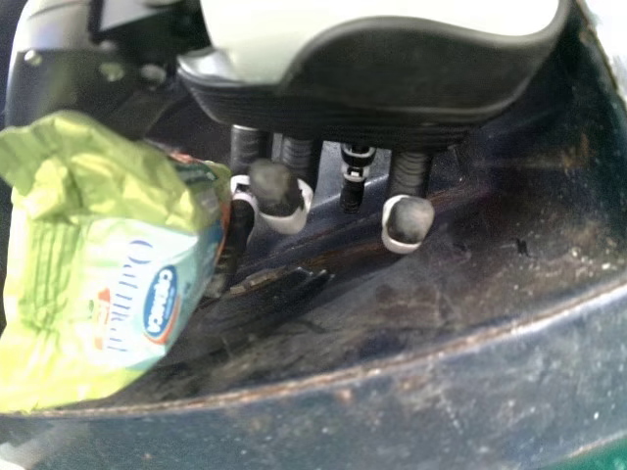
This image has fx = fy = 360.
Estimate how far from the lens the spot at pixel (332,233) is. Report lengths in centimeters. 32.3 centimeters
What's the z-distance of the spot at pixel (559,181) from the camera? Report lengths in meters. 0.083 meters
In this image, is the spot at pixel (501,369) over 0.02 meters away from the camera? Yep
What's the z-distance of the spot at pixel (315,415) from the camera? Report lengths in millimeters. 61 millimeters
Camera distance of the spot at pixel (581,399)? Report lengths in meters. 0.048 meters
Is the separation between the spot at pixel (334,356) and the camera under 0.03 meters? Nope
